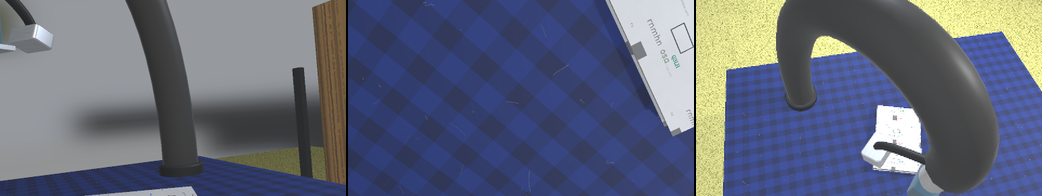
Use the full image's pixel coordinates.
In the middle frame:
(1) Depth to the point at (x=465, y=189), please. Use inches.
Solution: The camera is 10.8 in from the point at (x=465, y=189).
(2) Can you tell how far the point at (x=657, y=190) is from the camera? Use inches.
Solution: Its depth is about 10.0 in.
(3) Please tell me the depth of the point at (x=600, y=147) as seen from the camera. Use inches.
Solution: About 9.8 in.
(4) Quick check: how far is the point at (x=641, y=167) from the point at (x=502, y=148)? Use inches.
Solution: Best guess: 4.8 in.
